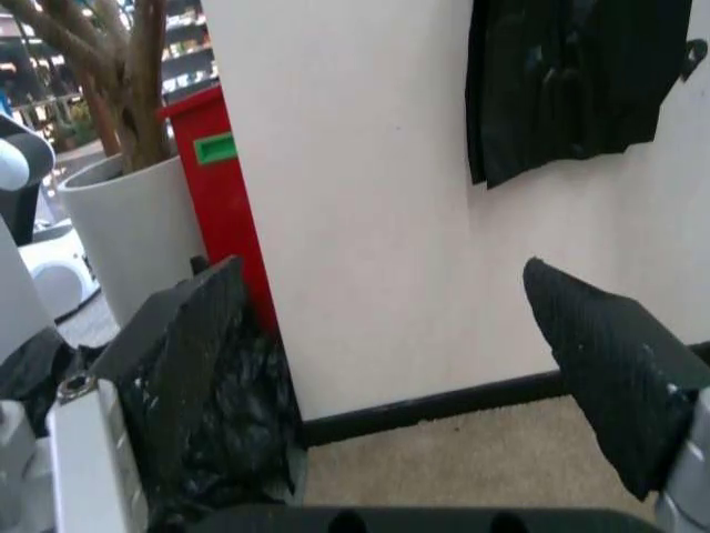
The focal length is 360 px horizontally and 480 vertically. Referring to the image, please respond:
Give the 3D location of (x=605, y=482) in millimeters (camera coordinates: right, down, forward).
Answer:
(447, 291, 640)

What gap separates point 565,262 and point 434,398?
1.100 ft

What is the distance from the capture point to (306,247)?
0.666 metres

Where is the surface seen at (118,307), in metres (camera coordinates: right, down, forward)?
(-0.617, 0.079, 0.919)

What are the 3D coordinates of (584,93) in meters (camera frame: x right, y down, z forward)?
(0.347, -0.196, 0.543)

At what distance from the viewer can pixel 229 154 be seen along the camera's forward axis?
74.6cm

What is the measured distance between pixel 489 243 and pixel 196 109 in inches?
24.06

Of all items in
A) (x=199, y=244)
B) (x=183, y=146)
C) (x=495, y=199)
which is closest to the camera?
(x=495, y=199)

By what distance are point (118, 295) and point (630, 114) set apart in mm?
1111

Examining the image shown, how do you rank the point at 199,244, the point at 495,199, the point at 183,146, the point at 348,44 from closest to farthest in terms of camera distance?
the point at 348,44 → the point at 495,199 → the point at 183,146 → the point at 199,244

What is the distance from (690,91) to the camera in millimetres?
588

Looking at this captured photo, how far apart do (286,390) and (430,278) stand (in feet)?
1.159

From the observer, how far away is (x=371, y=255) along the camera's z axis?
67.4 centimetres

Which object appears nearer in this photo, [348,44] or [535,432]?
[348,44]

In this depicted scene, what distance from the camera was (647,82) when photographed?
1.744ft

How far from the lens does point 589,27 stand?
50.9cm

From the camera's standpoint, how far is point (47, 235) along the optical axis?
64.37 inches

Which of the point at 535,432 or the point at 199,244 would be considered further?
the point at 199,244

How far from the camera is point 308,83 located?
0.572 metres

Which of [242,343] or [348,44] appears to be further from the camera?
[242,343]

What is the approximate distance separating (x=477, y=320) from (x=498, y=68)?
0.363 m

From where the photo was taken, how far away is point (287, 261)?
676mm

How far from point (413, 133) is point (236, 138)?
0.969ft
